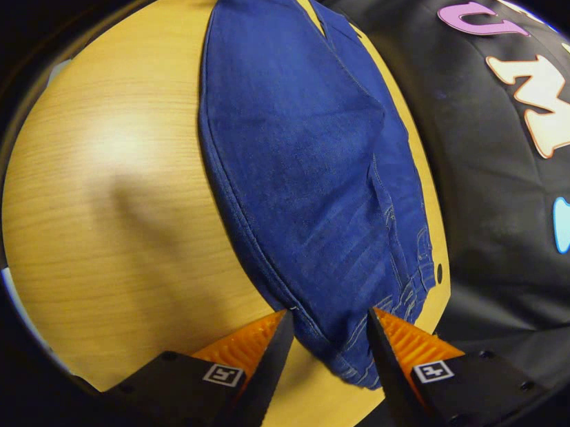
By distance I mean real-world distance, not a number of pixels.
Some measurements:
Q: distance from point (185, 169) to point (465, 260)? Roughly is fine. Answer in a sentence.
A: A string stretched from point (185, 169) to point (465, 260) would measure 71 centimeters.
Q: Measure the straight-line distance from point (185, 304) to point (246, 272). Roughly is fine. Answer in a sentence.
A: In the real scene, point (185, 304) and point (246, 272) are separated by 4 centimeters, point to point.
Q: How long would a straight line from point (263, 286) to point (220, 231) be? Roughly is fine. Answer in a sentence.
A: The 3D distance between point (263, 286) and point (220, 231) comes to 4 centimeters.
